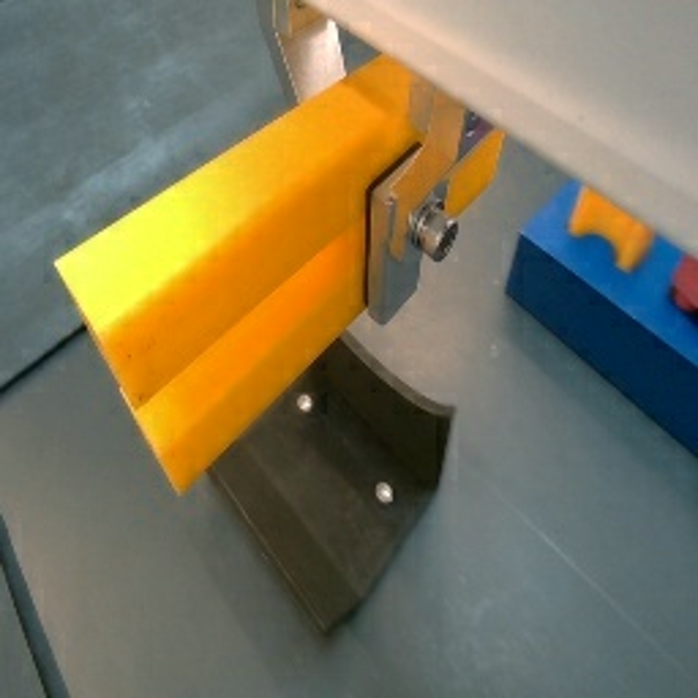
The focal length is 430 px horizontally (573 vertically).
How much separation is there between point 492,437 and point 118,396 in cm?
28.4

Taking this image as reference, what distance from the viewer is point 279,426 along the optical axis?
0.304 meters

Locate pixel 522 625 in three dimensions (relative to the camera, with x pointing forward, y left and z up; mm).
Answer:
(241, -103, -119)

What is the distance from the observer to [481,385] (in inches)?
12.51

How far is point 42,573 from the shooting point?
10.69 inches

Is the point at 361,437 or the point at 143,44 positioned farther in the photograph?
the point at 143,44

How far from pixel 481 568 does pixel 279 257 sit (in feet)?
0.694

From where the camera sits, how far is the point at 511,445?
294mm

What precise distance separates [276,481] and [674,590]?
0.796 ft

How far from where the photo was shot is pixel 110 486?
298 mm

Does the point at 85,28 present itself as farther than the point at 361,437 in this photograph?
Yes

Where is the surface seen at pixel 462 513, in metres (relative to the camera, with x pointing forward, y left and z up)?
(0.274, -0.078, -0.080)

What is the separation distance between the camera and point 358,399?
295 mm

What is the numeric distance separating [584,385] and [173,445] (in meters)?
0.300

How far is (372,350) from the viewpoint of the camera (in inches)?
13.38

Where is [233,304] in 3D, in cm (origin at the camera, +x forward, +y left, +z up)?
(10.8, 2.7, 0.9)

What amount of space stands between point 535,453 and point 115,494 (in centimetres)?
29.1

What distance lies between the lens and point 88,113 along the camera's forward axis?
370 millimetres

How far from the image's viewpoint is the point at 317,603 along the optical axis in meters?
0.222

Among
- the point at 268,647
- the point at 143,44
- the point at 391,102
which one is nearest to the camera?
the point at 391,102

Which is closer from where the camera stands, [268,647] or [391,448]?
[268,647]

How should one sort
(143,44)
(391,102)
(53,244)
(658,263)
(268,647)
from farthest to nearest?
(143,44)
(53,244)
(658,263)
(268,647)
(391,102)

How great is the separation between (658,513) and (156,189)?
0.435 metres
